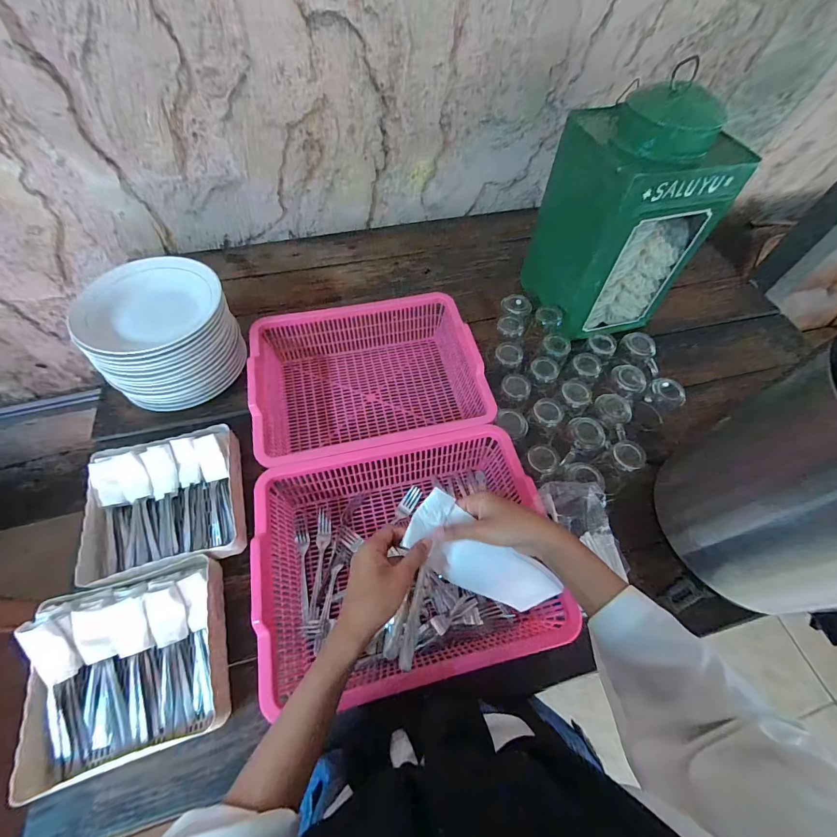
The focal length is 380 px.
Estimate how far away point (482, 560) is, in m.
0.421
